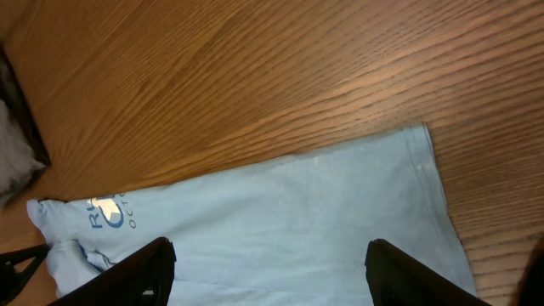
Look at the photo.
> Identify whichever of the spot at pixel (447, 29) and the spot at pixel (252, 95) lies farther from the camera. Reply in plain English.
Looking at the spot at pixel (447, 29) and the spot at pixel (252, 95), the one further back is the spot at pixel (252, 95).
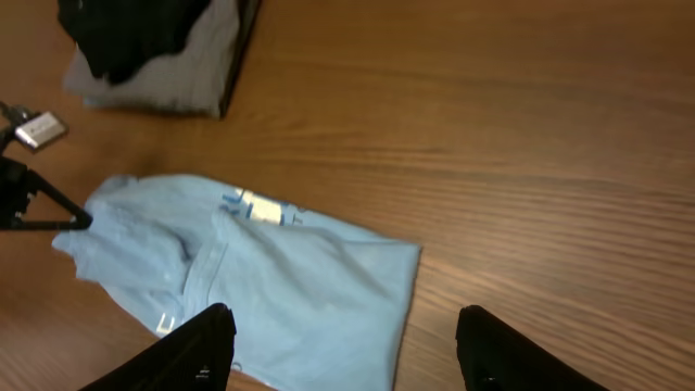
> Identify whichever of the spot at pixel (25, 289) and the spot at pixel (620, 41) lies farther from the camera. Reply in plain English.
Looking at the spot at pixel (25, 289) and the spot at pixel (620, 41), the one further back is the spot at pixel (25, 289).
